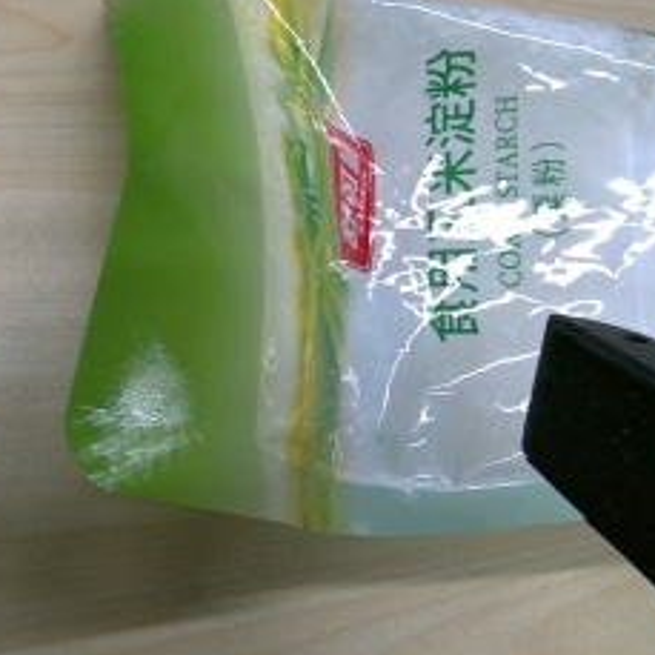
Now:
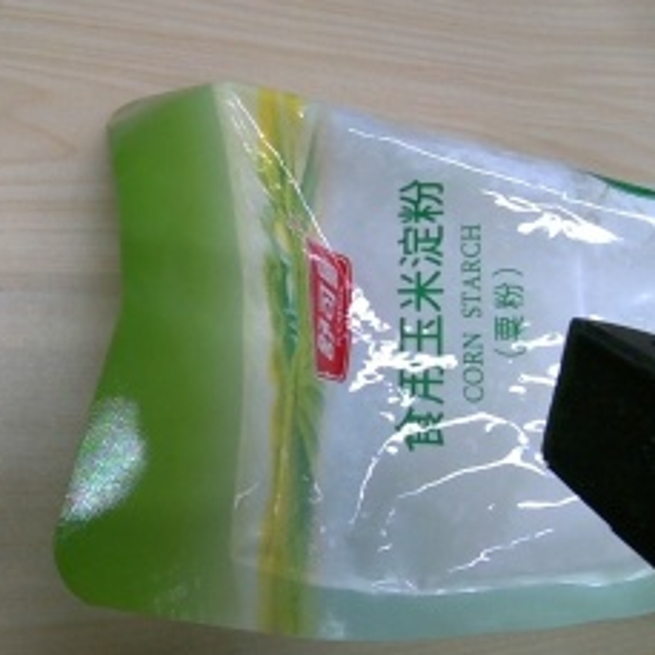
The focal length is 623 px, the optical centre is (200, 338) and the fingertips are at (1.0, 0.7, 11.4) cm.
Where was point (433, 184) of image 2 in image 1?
[464, 53]
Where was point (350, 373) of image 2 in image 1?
[375, 262]
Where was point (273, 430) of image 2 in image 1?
[297, 314]
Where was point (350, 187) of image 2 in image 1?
[371, 62]
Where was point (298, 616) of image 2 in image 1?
[328, 511]
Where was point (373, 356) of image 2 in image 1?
[400, 243]
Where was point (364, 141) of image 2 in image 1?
[386, 9]
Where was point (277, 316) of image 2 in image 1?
[298, 196]
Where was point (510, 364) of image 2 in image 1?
[550, 245]
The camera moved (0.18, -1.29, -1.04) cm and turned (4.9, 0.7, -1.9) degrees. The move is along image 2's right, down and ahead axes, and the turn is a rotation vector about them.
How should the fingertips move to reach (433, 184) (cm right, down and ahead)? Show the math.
Match in image 1: (464, 53)
Lens distortion: small
Corrected for the turn = (464, 53) rotated by (-4.9, -0.7, 1.9) degrees = (454, 125)
Disparity in y = 125 − 184 = -59 px
Pixels from centre = 125 − 338 = -213 px
Depth = (focal length × move down − pixels from centre × move ahead) / disparity = (623 × (-1.29) − (-213) × (-1.04)) / (-59) = (-803.67 − 221.52) / (-59) = -1025.19 / (-59) = 17.4 cm
Right of the camera = (x − centre x) × depth / focal length = (433 − 200) × 17.4 / 623 = 6.5 cm
Down from the camera = (y − centre y) × depth / focal length = (184 − 338) × 17.4 / 623 = -4.3 cm
From the fingertips = (right, down, depth) − fingertips = (6.5, -4.3, 17.4) − (1.0, 0.7, 11.4) = (5.5, -5.0, 6.0) cm
Between the fingers? no
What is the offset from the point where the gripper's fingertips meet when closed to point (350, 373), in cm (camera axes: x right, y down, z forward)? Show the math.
Match in image 1: (375, 262)
Lens distortion: small
Corrected for the turn = (375, 262) rotated by (-4.9, -0.7, 1.9) degrees = (367, 321)
Disparity in y = 321 − 373 = -52 px
Pixels from centre = 321 − 338 = -17 px
Depth = (focal length × move down − pixels from centre × move ahead) / disparity = (623 × (-1.29) − (-17) × (-1.04)) / (-52) = (-803.67 − 17.68) / (-52) = -821.35 / (-52) = 15.8 cm
Right of the camera = (x − centre x) × depth / focal length = (350 − 200) × 15.8 / 623 = 3.8 cm
Down from the camera = (y − centre y) × depth / focal length = (373 − 338) × 15.8 / 623 = 0.9 cm
From the fingertips = (right, down, depth) − fingertips = (3.8, 0.9, 15.8) − (1.0, 0.7, 11.4) = (2.8, 0.2, 4.4) cm
Between the fingers? no
